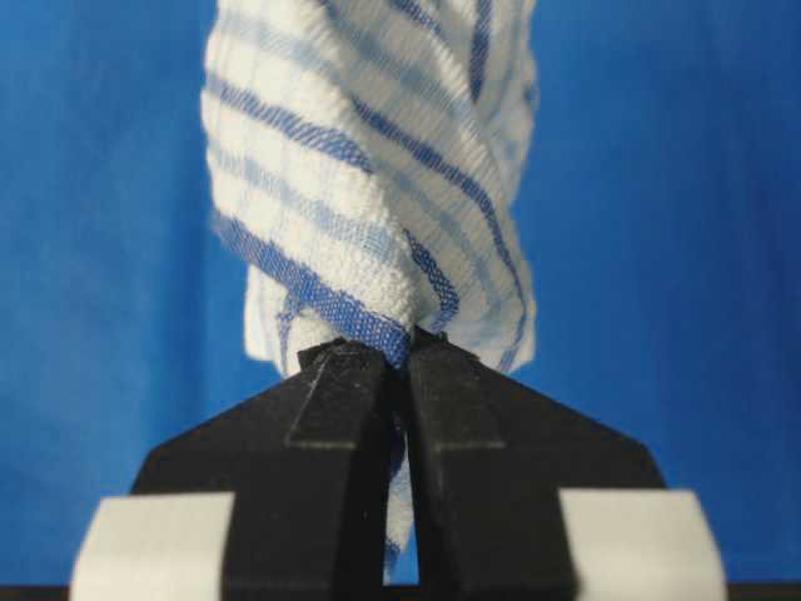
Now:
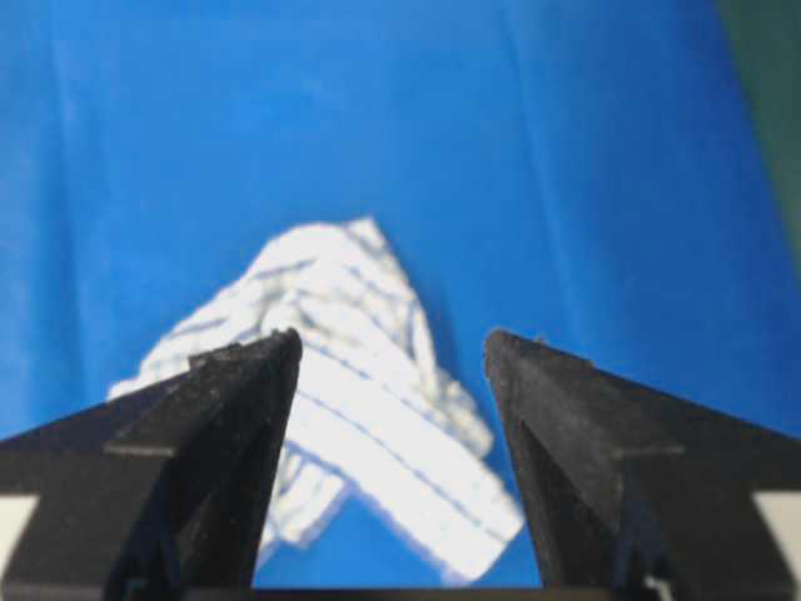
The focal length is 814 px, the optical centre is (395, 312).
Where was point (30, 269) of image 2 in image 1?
[156, 274]
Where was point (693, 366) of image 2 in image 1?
out of view
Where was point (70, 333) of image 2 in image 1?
[193, 349]
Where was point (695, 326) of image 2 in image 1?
out of view
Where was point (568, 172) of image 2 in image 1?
[776, 202]
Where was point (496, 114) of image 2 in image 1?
[690, 130]
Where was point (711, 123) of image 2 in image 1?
out of view
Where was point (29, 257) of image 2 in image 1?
[155, 260]
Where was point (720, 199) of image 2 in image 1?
out of view
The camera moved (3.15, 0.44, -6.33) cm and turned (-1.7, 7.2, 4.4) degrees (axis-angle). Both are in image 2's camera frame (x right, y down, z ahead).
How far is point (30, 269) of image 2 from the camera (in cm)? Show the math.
In image 1: (156, 274)
Lens distortion: small
Corrected for the turn = (156, 274) rotated by (1.7, -7.2, -4.4) degrees = (36, 271)
Parallax in x = 36 - 30 = 6 px, too small to triangulate
Estimated depth ≈ 44.4 cm
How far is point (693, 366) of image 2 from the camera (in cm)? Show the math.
In image 1: out of view, so can't triangulate
Estimated depth ≈ 49.1 cm
